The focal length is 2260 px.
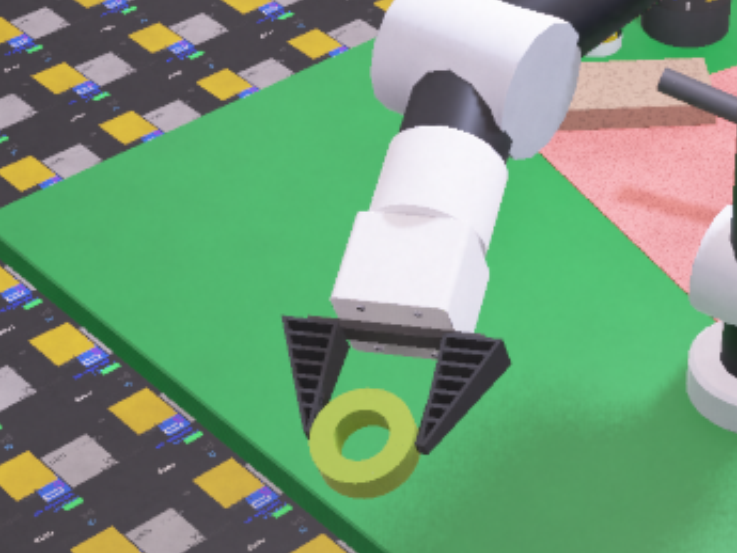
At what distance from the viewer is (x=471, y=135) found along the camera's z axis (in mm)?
1318

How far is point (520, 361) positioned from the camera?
1.82m

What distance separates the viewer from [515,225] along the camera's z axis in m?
1.96

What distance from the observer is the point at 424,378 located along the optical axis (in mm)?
1804

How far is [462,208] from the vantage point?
4.251 feet
